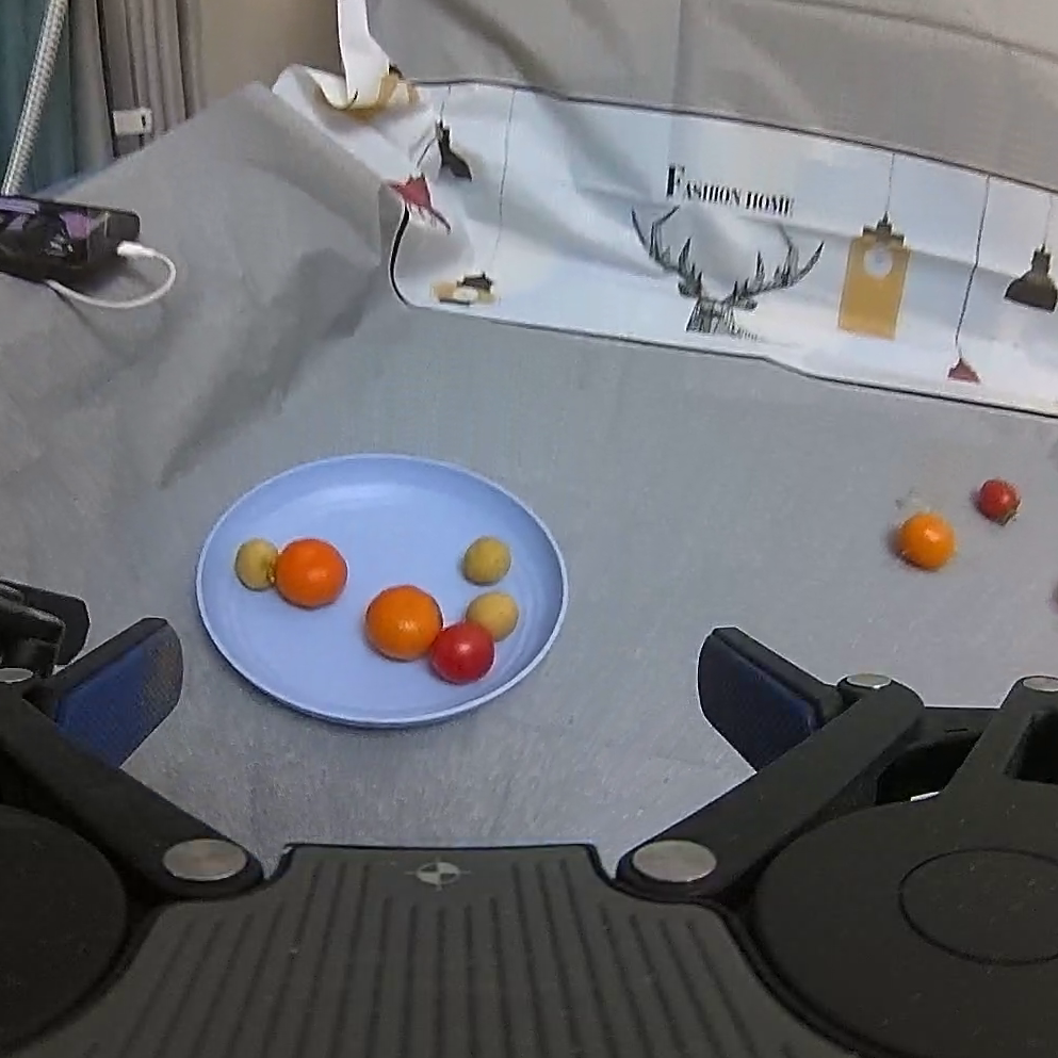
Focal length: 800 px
(1) If motion from the red fruit at x=995, y=499's position to the small yellow-green fruit at x=256, y=562's position continued one more equal step, would it end up to the left or right of the small yellow-green fruit at x=256, y=562?
Solution: Left.
(2) Does a tool sliding straight from the small yellow-green fruit at x=256, y=562 to the black phone move toward the image's left edge?
Solution: Yes.
(3) If this photo is mirrored horizontally, which side of the black phone will the red fruit at x=995, y=499 be on, left or right?
Solution: Left.
